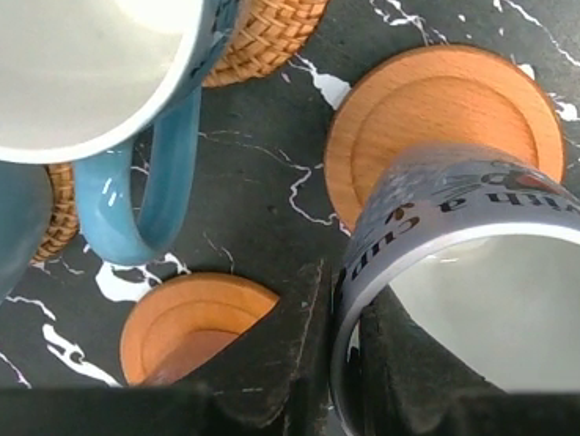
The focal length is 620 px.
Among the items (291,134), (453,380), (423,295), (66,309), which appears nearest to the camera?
(453,380)

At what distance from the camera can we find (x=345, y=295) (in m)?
0.119

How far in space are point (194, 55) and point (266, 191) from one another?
13.0 cm

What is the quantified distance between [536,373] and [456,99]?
0.104 m

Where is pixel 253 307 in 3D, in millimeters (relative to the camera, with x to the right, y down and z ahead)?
(-15, 38, 267)

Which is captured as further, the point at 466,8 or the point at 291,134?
the point at 291,134

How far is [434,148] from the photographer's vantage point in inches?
7.56

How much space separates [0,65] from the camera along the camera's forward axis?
15.8 cm

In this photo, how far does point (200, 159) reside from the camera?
0.251 m

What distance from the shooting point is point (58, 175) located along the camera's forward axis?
0.258 m

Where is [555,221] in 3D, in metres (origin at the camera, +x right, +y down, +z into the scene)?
(0.048, 0.001, 0.107)

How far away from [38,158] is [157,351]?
165mm

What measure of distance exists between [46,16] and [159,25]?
43mm

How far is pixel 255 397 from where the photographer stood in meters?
0.072

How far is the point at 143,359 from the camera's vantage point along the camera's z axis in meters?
0.289

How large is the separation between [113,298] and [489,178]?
203 millimetres

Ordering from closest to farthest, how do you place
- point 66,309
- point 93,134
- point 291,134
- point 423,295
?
1. point 93,134
2. point 423,295
3. point 291,134
4. point 66,309

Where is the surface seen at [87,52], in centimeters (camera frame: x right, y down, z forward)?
(-6.1, -5.0, 19.1)

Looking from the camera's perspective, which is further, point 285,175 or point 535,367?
point 285,175

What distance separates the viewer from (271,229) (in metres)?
0.258

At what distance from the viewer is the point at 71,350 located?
302 mm

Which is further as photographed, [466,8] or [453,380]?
[466,8]

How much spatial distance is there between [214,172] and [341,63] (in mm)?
68
